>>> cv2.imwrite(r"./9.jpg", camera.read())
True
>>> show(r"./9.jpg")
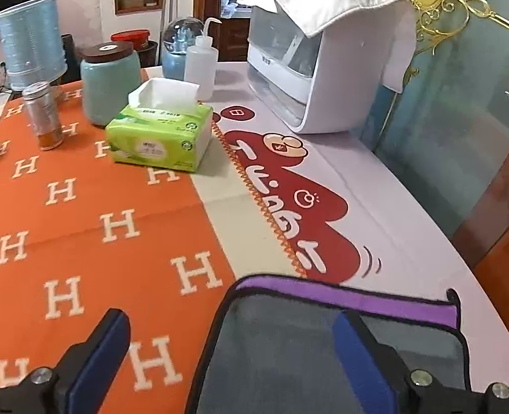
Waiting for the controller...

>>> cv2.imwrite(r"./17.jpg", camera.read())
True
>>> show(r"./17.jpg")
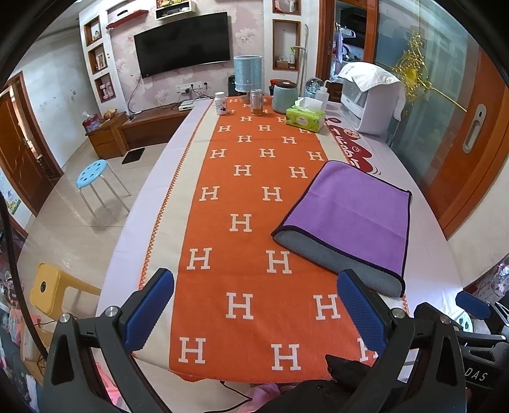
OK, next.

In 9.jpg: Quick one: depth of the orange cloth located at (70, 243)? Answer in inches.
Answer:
12.4 in
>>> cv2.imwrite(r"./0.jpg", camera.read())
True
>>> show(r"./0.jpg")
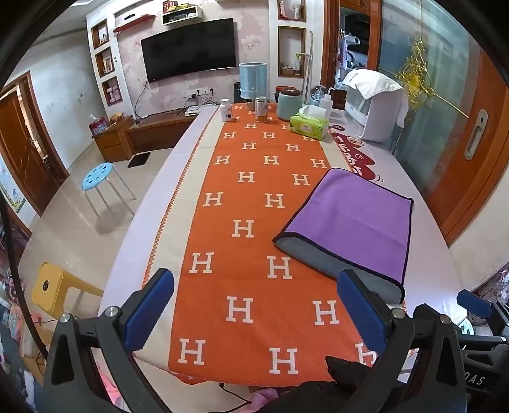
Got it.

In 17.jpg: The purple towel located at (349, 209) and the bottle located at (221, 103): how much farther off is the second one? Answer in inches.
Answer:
12.2 in
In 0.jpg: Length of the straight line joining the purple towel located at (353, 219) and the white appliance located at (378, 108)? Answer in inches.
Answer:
19.8 in
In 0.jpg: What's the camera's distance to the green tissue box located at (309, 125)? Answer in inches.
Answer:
25.4 in
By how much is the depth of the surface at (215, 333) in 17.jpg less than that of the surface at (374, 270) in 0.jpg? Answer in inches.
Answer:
1.6 in
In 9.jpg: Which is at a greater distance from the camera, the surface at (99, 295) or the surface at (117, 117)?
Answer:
the surface at (117, 117)
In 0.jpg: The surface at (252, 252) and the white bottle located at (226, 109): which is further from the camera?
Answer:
the white bottle located at (226, 109)
